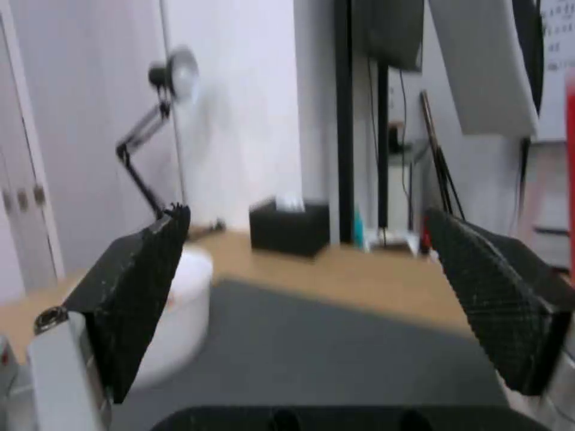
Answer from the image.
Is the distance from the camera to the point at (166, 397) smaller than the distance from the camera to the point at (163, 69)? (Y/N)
Y
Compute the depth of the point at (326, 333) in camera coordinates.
around 20.4 in
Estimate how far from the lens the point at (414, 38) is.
around 45.6 in
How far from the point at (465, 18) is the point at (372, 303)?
around 53.8 in
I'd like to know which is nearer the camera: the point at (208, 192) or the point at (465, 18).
the point at (208, 192)
